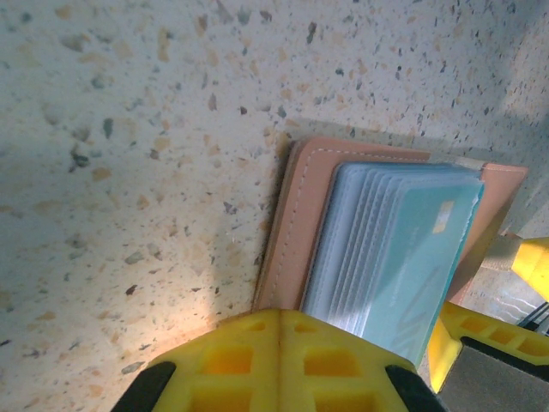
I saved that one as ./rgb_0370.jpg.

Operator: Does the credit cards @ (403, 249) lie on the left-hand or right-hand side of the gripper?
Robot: right
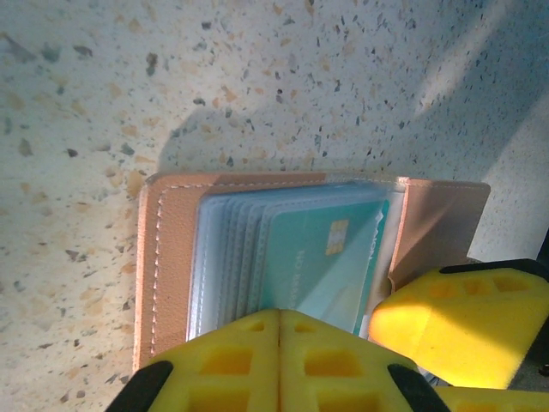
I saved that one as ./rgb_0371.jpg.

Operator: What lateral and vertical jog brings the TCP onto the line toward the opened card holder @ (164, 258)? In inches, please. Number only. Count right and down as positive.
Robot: [-1.0, -1.1]
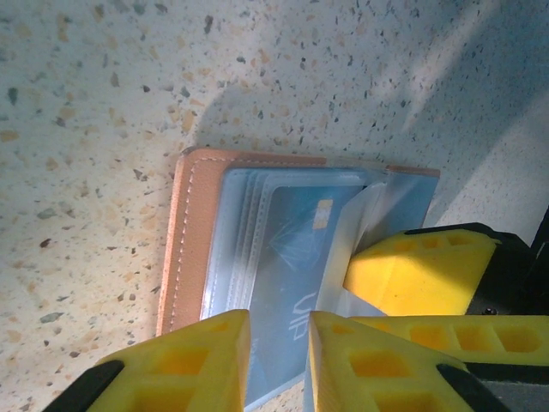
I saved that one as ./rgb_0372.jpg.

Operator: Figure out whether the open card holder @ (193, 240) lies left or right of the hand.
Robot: left
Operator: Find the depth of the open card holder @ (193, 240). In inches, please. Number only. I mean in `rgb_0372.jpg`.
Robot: 3.8
